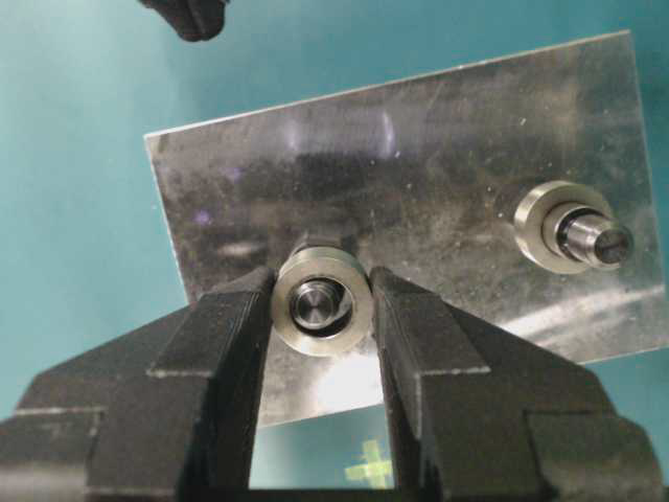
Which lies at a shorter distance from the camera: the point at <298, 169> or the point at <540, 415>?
The nearer one is the point at <540, 415>.

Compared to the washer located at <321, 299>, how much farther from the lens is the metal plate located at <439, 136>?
It's 4.5 cm deeper.

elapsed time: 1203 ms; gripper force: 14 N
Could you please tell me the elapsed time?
The elapsed time is 1203 ms.

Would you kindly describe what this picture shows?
A dark gripper holds a metal ring around a peg on a shiny rectangular plate, with another ring around a second peg to the right, all on a teal surface.

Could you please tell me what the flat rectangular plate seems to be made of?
It seems to be made of shiny metal.

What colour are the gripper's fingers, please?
Black or dark grey

